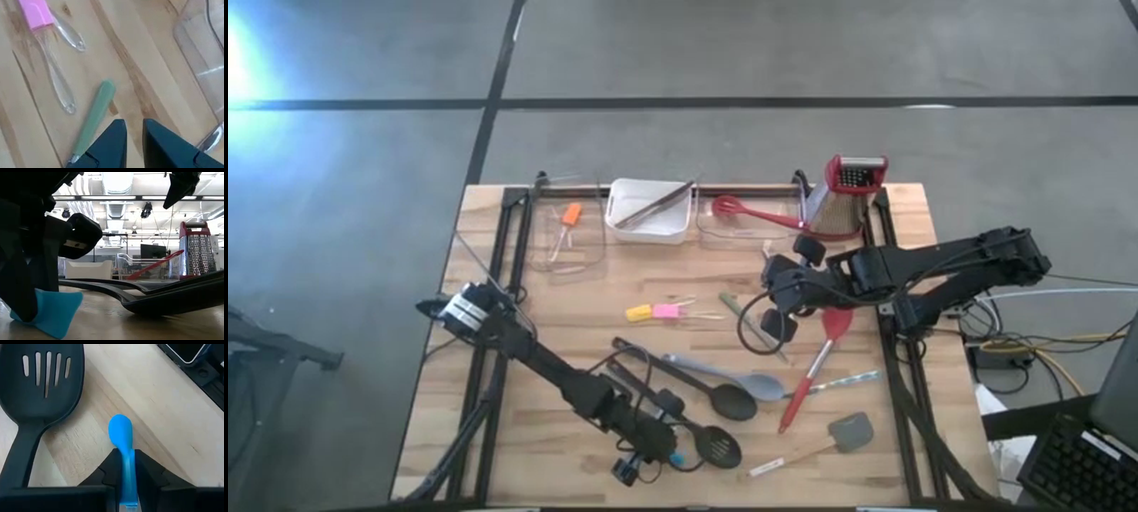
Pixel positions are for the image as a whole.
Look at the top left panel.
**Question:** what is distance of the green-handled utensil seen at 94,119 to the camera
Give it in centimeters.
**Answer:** 31.4 centimeters.

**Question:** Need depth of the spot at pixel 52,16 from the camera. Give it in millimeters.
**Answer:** It's about 344 millimeters away.

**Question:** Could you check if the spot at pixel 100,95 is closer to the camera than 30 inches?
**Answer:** yes

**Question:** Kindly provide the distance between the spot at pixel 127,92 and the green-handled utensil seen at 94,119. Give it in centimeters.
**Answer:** Estimated: 5.5 centimeters.

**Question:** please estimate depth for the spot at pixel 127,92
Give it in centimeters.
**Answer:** It's 33.5 centimeters away.

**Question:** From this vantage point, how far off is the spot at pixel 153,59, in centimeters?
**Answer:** The depth is 35.7 centimeters.

